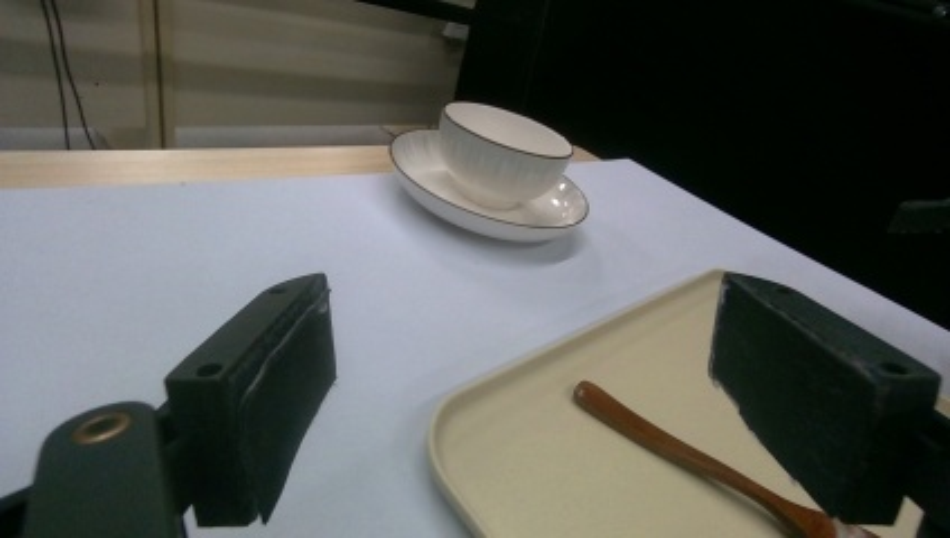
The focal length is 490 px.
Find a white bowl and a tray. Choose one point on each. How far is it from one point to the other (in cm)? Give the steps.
White bowl: pixel (505, 153), depth ≈ 36.1 cm
Tray: pixel (543, 476), depth ≈ 21.1 cm
Gap in the image plane ≈ 17.7 cm
Depth gap = 36.1 - 21.1 = 15.0 cm
Total distance = √(gap in the image plane² + depth gap²) = √(17.7² + 15.0²) = 23.2 cm
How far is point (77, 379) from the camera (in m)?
0.190
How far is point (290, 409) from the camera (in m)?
0.077
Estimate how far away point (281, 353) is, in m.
0.074
